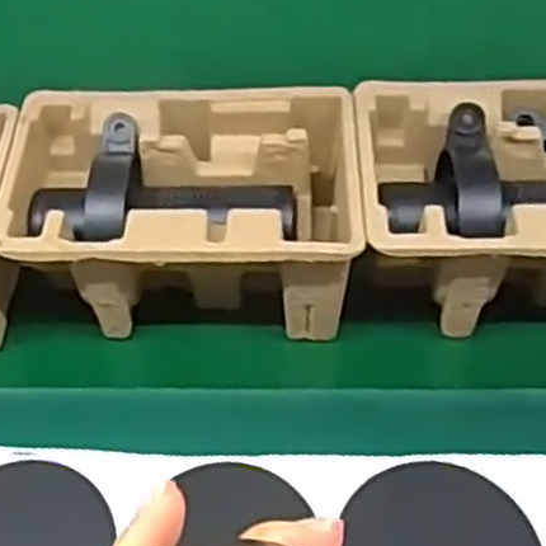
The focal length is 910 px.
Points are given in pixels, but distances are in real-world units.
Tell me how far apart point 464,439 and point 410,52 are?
544mm

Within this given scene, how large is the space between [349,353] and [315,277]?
0.102 metres

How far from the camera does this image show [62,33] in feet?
3.208

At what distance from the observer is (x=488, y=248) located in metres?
0.528

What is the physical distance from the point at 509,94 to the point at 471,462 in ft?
0.841

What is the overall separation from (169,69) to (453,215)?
0.550 meters

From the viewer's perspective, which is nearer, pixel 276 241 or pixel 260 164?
pixel 276 241

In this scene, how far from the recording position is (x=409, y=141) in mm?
615

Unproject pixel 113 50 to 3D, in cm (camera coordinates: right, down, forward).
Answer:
(-18.0, -25.2, 99.6)

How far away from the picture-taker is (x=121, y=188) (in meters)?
0.561

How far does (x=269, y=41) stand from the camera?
1.005 metres

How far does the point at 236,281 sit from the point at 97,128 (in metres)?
0.141

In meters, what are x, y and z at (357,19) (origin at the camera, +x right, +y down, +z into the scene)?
(0.091, -0.276, 0.979)

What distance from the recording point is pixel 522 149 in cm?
59.0

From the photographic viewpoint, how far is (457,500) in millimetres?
465

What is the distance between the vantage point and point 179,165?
593mm

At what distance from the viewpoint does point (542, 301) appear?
0.610 m

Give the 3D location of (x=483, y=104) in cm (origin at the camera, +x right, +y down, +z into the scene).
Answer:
(13.5, -11.0, 59.4)
